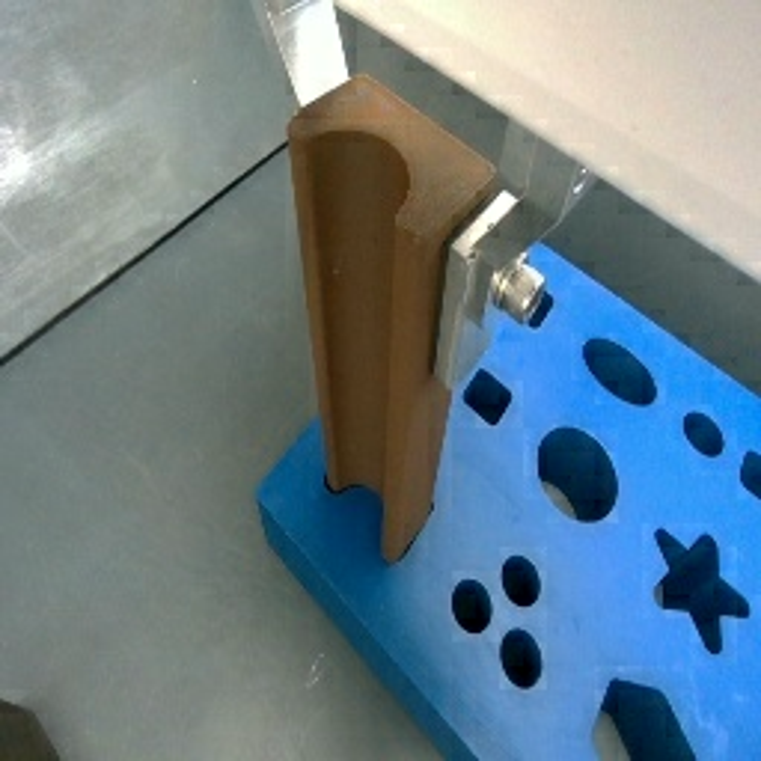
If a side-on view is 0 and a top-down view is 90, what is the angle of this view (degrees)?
about 54°

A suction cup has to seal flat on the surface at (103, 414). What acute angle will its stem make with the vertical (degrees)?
about 0°

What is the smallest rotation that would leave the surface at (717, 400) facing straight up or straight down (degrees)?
about 0°

